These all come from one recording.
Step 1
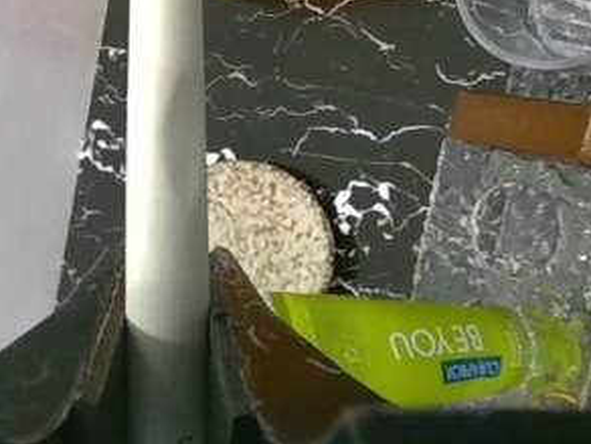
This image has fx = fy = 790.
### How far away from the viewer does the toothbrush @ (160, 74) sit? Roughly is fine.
~103 millimetres

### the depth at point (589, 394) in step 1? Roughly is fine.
~349 millimetres

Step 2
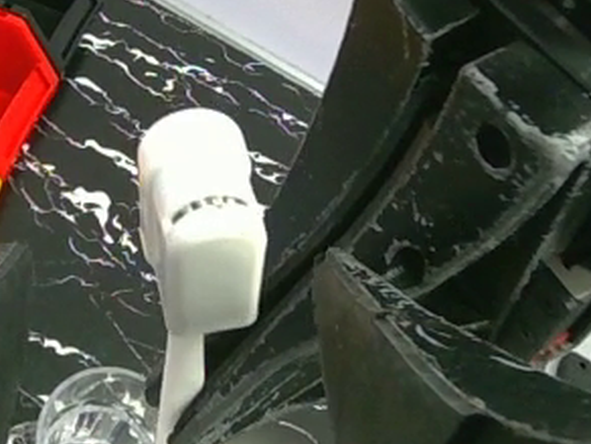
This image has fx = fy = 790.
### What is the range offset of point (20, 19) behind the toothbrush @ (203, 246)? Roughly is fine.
~491 millimetres

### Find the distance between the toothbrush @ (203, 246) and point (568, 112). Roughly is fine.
~58 millimetres

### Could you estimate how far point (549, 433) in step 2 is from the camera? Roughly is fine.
~67 millimetres

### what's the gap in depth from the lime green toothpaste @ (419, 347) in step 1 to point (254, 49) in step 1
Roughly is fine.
~248 millimetres

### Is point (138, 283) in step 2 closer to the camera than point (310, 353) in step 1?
no

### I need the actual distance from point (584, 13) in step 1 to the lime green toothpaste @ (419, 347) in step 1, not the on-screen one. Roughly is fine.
~164 millimetres

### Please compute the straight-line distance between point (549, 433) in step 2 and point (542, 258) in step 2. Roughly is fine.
~90 millimetres

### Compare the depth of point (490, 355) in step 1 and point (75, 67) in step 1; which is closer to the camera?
point (490, 355) in step 1

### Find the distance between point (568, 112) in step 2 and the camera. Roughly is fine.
~122 millimetres

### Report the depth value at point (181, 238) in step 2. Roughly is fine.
~103 millimetres

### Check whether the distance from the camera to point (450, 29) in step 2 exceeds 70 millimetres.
yes

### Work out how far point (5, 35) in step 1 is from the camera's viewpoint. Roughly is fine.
~610 millimetres

